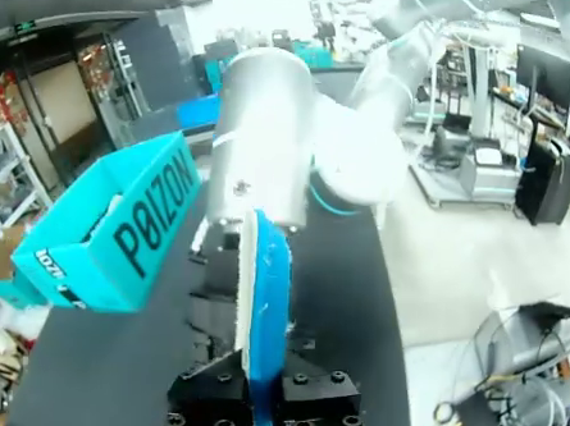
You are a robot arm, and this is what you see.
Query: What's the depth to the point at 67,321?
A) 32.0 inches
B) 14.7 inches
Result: B
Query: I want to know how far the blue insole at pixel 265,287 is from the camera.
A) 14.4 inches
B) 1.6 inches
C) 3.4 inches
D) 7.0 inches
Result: C
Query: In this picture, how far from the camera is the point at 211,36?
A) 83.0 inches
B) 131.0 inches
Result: B
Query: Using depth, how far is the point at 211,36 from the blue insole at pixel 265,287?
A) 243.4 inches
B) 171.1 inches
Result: B
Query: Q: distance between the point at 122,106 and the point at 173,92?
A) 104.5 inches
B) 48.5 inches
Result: A
